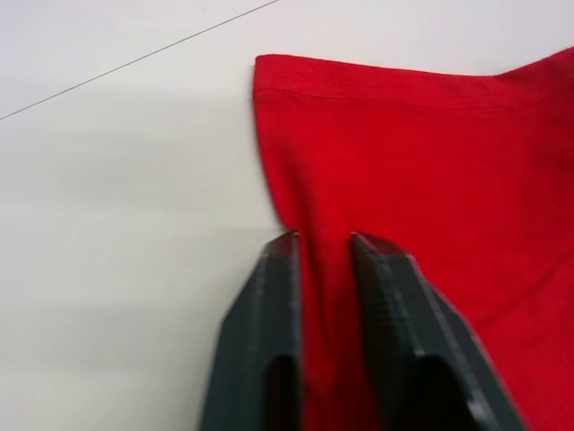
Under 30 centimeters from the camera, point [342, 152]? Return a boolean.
True
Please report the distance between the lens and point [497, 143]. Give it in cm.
Point [497, 143] sits about 11.7 centimeters away.
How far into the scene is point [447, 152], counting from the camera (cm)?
Close to 11.5 centimeters.
